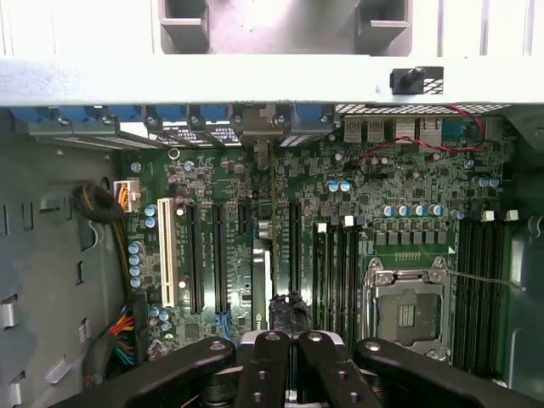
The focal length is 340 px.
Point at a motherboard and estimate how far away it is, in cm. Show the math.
Location: (231, 233)
Edges: (128, 238), (458, 238)
Apparent span = 458 - 128 = 330 px
Real span: about 27.4 cm
Distance = focal length * real span / apparent span = 340 * 27.4 / 330 = 28.2 cm
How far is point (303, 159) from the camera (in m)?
0.270
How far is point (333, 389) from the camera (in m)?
0.077
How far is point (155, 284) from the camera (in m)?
0.274
